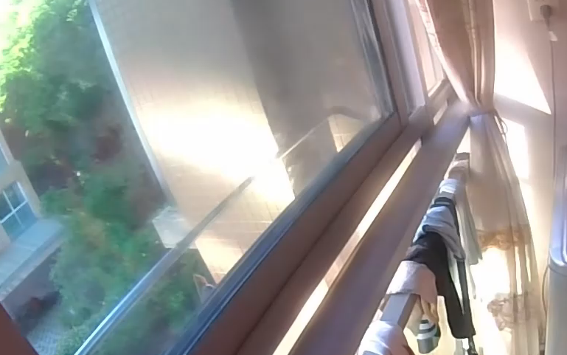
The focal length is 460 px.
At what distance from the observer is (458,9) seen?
0.874 m

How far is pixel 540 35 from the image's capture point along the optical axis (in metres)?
1.024

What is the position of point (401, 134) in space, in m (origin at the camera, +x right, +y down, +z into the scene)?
(0.234, -0.090, 0.897)

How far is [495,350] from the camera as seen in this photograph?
49.03 inches

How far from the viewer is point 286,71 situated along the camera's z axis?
4.719 feet

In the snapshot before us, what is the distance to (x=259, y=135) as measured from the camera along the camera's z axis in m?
1.531

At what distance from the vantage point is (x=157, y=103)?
1687 millimetres

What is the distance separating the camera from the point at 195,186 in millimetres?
1723

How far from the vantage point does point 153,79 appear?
163.3cm

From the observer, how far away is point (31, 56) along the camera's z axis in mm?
10264
